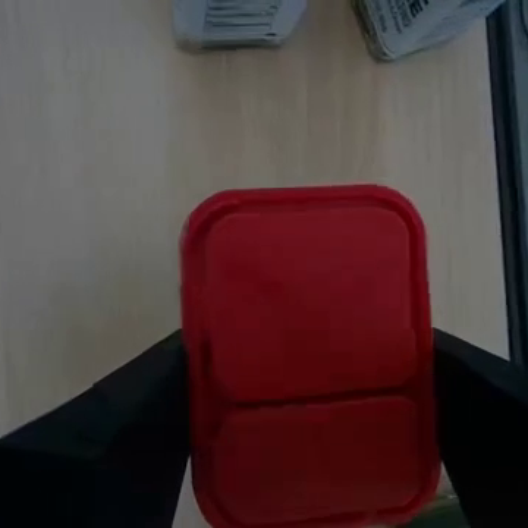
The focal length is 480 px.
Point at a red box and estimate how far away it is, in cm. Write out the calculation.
Location: (305, 352)
Edge pixels: (190, 365), (431, 350)
Apparent span = sqrt((431 - 190)**2 + (365 - 350)**2) = 241 px
Physical span ~ 4.5 cm
Depth = focal length * physical span / apparent span = 480 * 4.5 / 241 = 9.0 cm
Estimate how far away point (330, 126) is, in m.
0.187
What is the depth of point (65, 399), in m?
0.169
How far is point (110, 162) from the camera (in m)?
0.173
